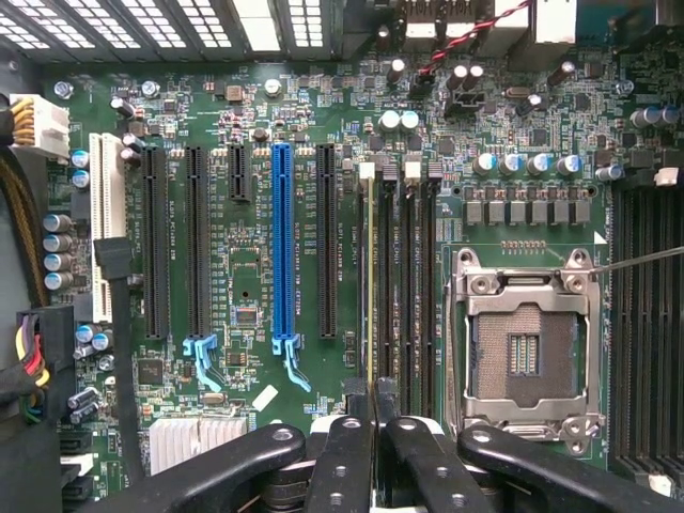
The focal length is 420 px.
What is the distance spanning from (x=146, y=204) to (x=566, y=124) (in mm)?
205

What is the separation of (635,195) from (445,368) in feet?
0.410

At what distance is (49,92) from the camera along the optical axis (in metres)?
0.201

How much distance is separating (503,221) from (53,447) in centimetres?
22.6

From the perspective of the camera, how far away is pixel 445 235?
0.204m

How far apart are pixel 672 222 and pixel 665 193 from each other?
15 millimetres

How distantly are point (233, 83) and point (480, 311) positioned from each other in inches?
6.33

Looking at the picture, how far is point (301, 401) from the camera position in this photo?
206 millimetres

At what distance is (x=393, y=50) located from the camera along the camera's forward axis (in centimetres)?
20.0

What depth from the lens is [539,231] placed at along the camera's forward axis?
20.4 cm

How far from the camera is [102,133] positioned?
0.201 m

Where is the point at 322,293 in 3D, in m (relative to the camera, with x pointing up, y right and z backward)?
(-0.015, -0.009, -0.201)

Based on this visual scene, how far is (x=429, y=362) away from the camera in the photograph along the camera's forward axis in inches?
8.01

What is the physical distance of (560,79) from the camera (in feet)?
0.646

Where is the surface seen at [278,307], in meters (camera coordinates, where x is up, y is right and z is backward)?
(-0.021, -0.029, -0.196)

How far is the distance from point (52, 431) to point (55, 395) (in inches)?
0.59

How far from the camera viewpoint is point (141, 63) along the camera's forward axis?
0.200 m

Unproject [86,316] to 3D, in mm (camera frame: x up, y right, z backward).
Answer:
(-26, -122, -200)
